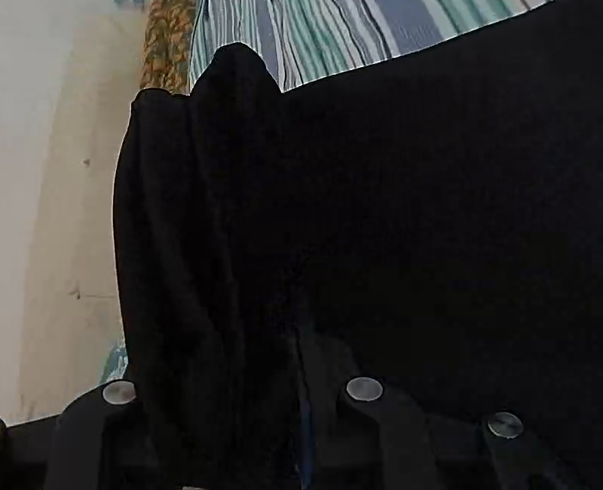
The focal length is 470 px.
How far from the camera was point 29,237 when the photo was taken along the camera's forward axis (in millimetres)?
1334

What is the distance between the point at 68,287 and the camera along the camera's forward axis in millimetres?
1218

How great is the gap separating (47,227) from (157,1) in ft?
3.288

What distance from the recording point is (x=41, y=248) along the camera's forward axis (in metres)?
1.252

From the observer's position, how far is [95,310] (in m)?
1.206

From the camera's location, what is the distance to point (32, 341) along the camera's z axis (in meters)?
1.151

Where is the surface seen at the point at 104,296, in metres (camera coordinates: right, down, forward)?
(-0.550, 0.158, 1.224)

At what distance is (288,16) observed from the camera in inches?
24.99

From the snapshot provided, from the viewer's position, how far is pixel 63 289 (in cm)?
121.3

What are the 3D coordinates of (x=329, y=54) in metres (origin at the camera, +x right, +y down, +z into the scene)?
(0.038, -0.223, 0.517)

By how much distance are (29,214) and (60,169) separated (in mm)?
197

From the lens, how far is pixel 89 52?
159.8 centimetres

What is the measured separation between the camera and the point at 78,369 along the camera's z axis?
1.147 metres

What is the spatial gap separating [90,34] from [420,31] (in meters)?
1.775

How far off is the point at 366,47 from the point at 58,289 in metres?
1.144

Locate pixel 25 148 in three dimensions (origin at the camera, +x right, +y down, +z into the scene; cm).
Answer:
(-102.2, -33.8, 147.5)

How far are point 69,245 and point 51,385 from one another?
425mm
